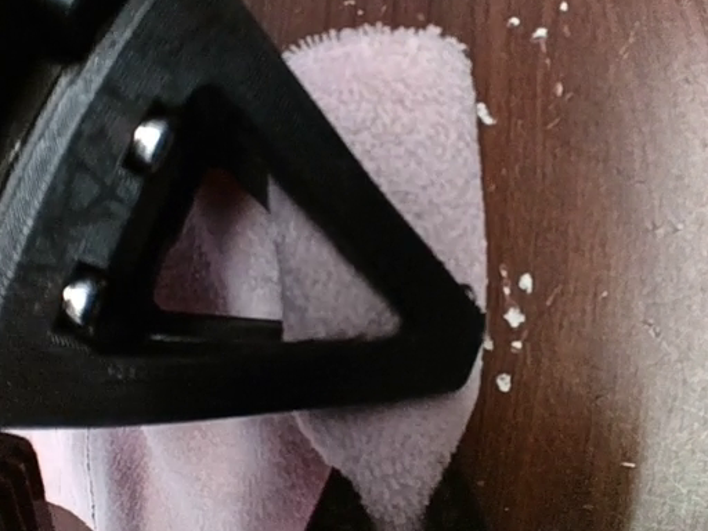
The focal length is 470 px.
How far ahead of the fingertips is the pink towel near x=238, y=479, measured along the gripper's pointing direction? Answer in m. 0.009 meters
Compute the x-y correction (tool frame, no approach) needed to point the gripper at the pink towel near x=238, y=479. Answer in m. left 0.045 meters, down 0.025 meters
